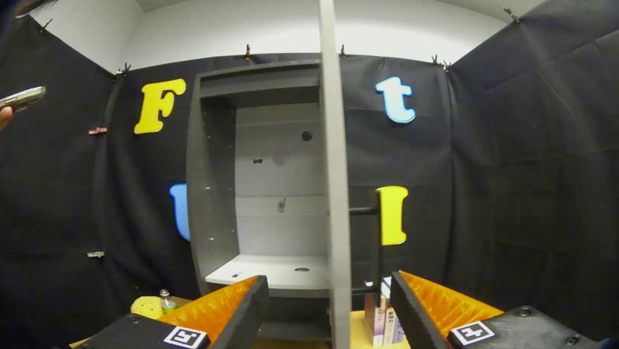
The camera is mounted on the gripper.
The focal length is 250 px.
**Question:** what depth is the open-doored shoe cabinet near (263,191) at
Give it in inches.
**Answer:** around 33.2 in

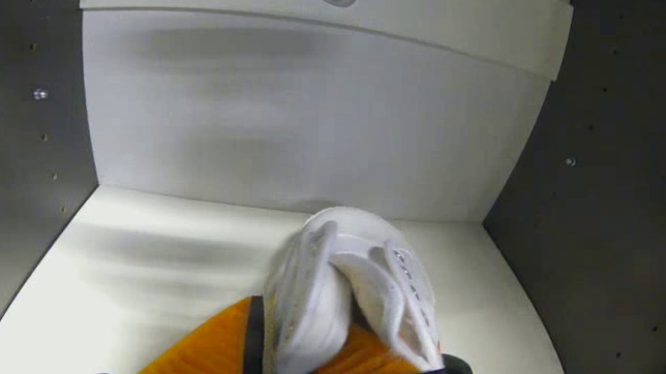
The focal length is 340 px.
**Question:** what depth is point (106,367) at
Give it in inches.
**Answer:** around 3.9 in

